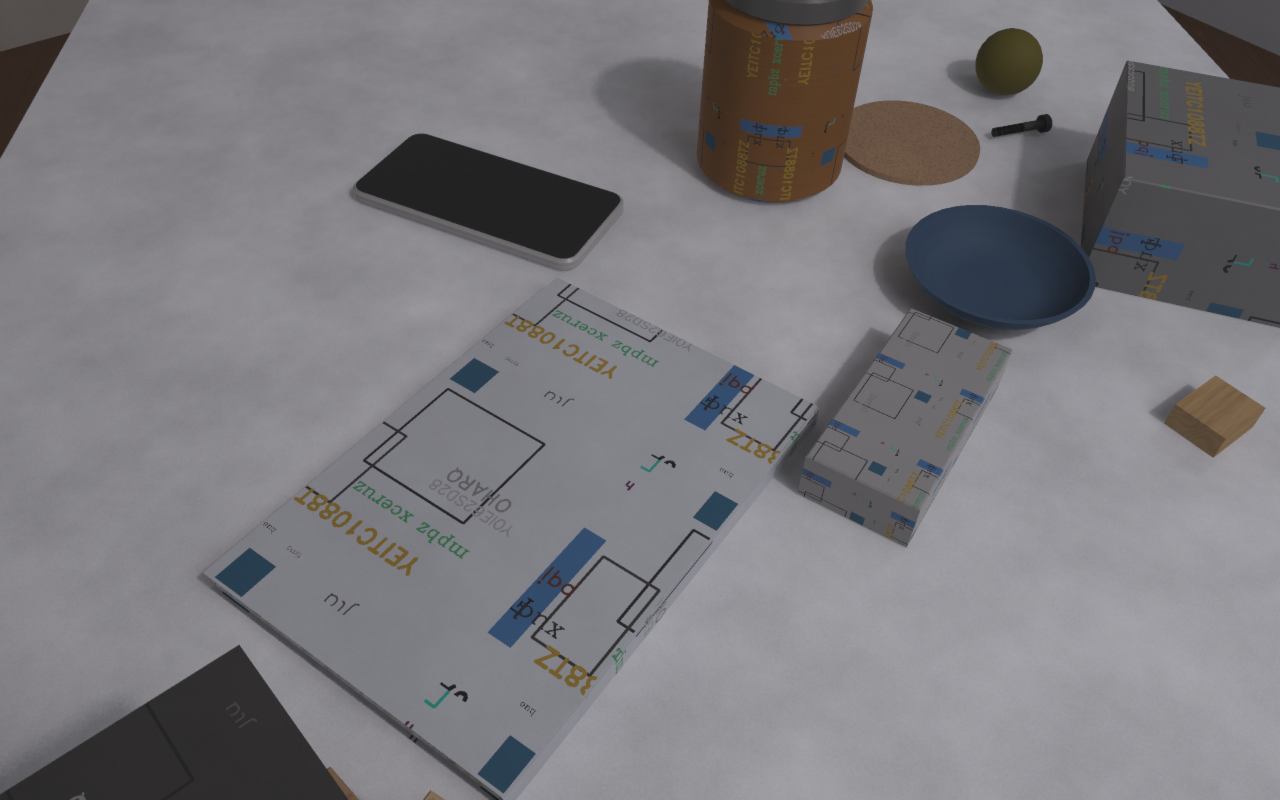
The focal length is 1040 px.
**For this image, determine the depth of point (x=611, y=463). Give it in millimeters. Leave out the unit.**
462

**Let me know the depth of the bolt located at (x=1038, y=124). Give it in millimeters. Leave out the unit.**
673

**is the box located at (x=904, y=426) nearer to camera compared to the coaster located at (x=910, y=143)
Write 1 for yes and 0 for no.**
1

